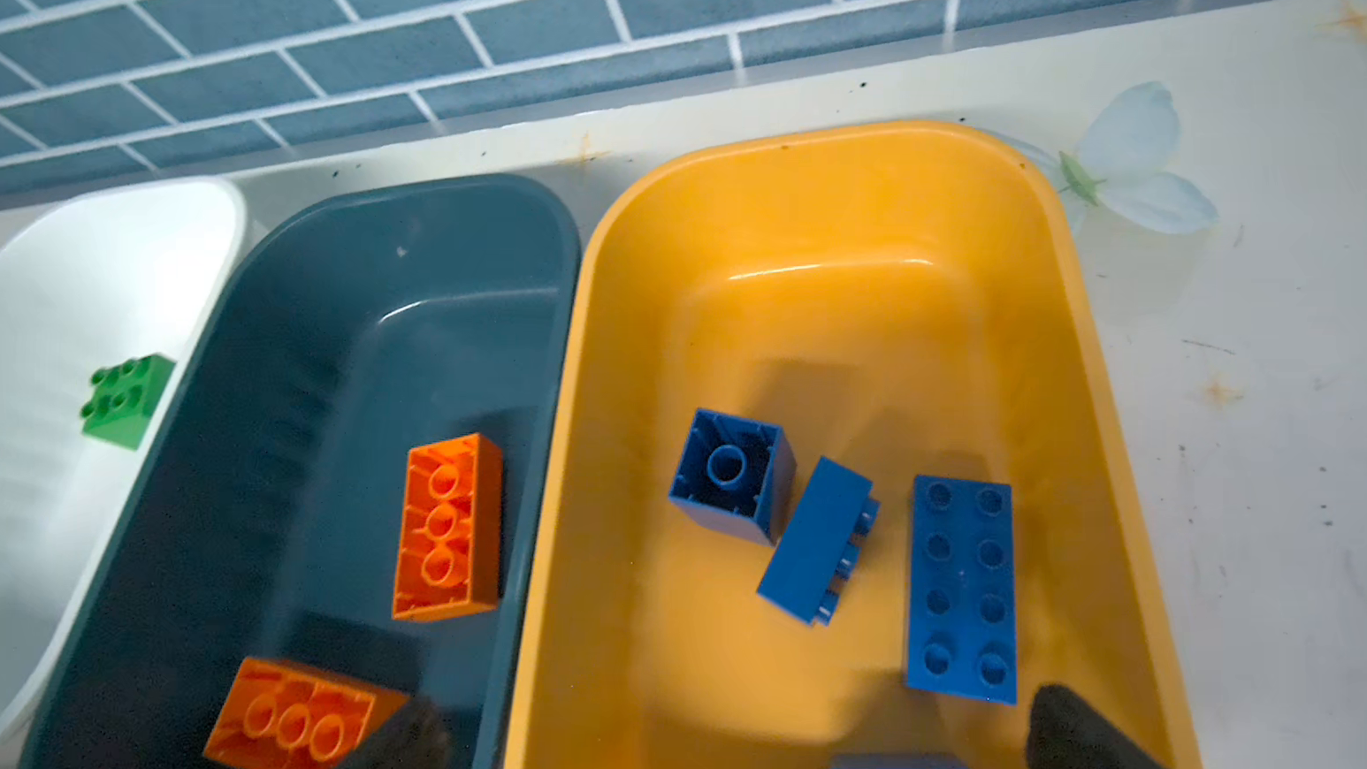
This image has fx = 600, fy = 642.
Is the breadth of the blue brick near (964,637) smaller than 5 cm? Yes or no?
Yes.
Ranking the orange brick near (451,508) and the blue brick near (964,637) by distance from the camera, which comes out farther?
The orange brick.
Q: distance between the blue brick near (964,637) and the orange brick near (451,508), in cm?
19 cm.
